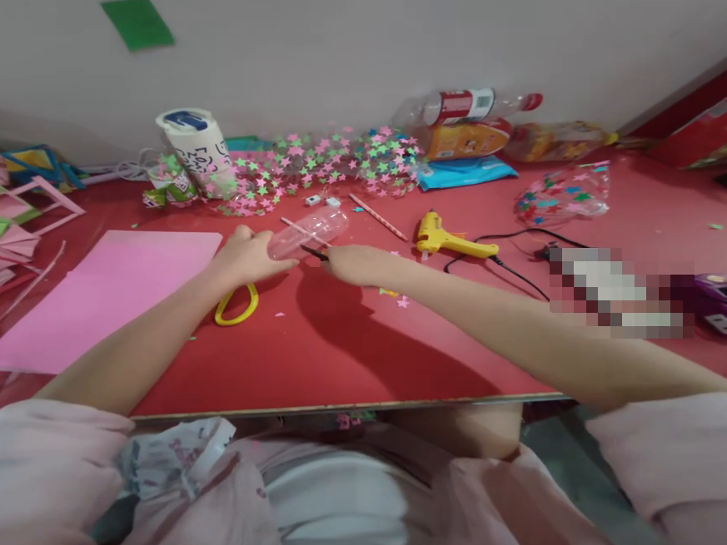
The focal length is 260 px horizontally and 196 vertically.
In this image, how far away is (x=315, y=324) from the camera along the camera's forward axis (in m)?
0.343

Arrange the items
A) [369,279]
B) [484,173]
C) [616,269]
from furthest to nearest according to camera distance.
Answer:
1. [484,173]
2. [616,269]
3. [369,279]

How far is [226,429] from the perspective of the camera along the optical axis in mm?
239

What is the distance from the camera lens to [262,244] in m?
0.324

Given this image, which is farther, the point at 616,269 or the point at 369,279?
the point at 616,269

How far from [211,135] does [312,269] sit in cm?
31.8

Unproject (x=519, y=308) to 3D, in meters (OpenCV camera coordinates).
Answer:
(0.112, 0.035, 0.231)

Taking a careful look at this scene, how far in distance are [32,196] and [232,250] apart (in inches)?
21.13

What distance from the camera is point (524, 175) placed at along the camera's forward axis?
1.977ft

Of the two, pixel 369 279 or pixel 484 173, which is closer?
pixel 369 279

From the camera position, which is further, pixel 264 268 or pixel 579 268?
pixel 579 268

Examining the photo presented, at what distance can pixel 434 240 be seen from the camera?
434 mm

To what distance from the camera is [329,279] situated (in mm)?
389

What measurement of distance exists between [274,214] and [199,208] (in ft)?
0.490

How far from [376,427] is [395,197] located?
52.8 centimetres

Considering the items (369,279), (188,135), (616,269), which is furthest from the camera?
(616,269)

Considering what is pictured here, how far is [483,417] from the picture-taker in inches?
14.99

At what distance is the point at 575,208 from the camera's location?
1.517ft

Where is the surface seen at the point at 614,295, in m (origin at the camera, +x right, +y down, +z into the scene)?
(0.327, 0.039, 0.445)

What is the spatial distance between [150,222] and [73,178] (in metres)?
0.242

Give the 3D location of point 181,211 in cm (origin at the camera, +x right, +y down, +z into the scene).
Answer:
(-35.2, -15.8, 44.2)

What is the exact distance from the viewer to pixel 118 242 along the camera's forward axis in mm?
378

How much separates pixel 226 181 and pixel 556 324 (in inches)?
18.58
